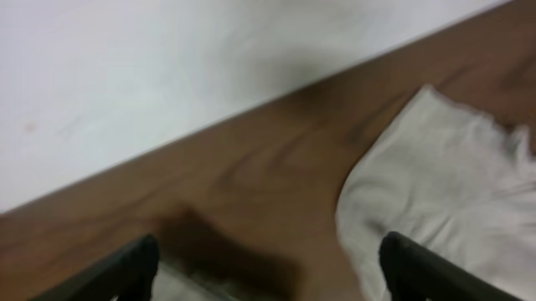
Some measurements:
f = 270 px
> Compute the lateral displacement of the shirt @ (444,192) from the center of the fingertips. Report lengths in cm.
20.7 cm to the right
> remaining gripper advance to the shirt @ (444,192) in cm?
About 19.6 cm
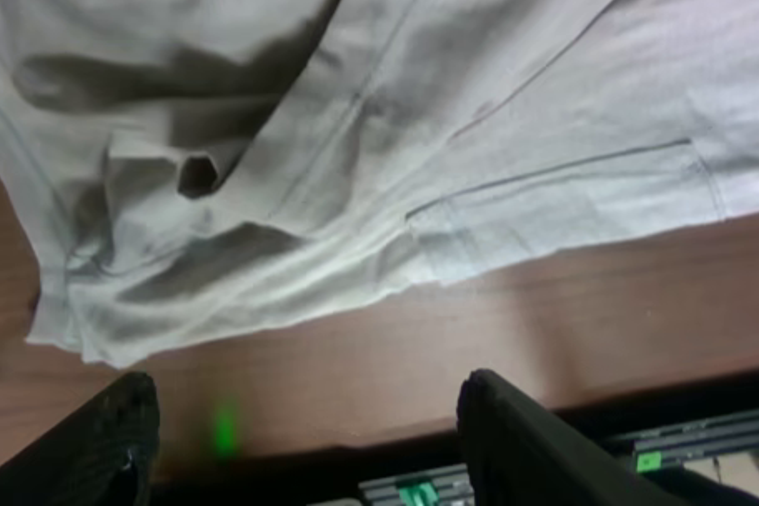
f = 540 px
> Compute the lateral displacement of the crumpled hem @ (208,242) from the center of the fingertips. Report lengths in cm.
3.9 cm to the left
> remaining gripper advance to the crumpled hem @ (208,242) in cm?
About 11.3 cm
